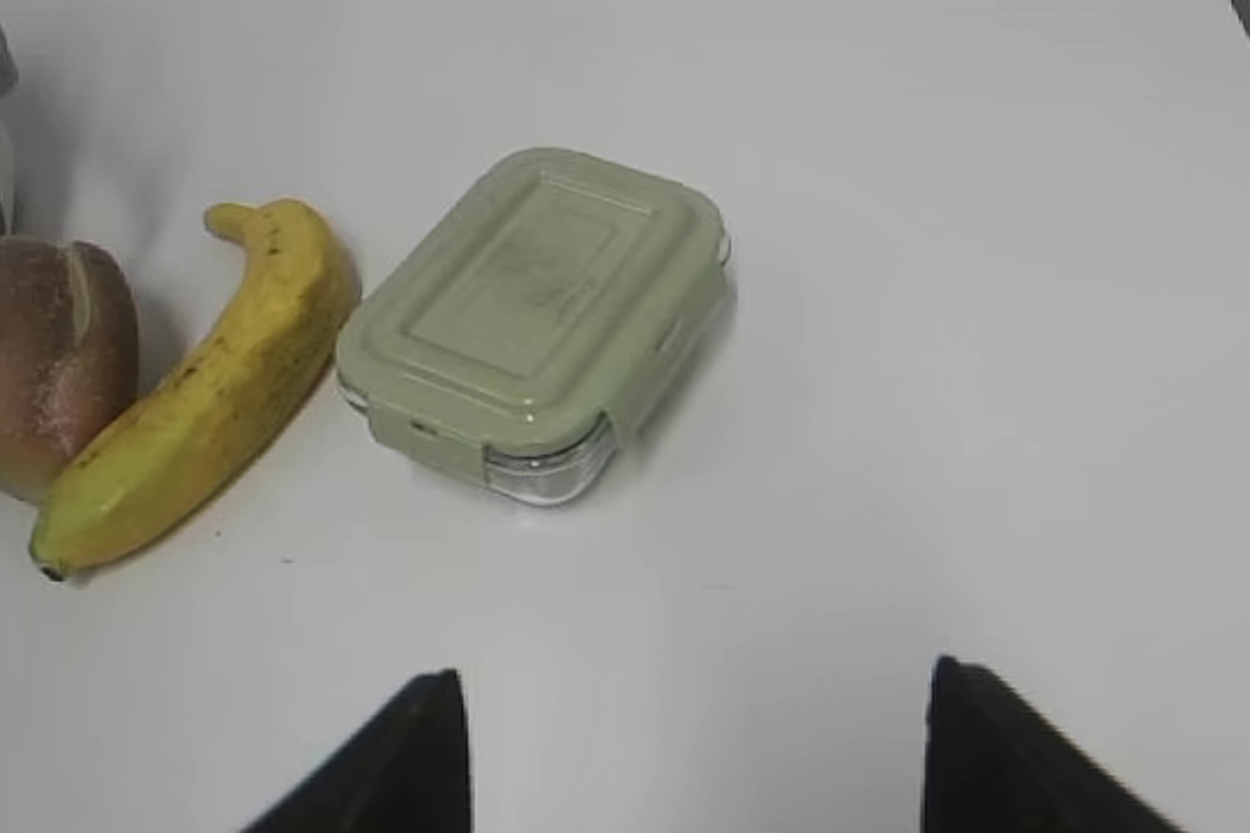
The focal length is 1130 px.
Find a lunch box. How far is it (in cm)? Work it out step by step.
Pixel: (536, 317)
Edge pixels: (426, 233), (658, 405)
Size in pixels = √((658 − 426)² + (405 − 233)²) = 289 px
Actual size ≈ 11.0 cm
Distance from the camera = focal length × actual size / size in pixels = 1130 × 11.0 / 289 = 43.0 cm
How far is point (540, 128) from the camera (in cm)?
55.1
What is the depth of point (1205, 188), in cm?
52.0
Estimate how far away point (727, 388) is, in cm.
45.3
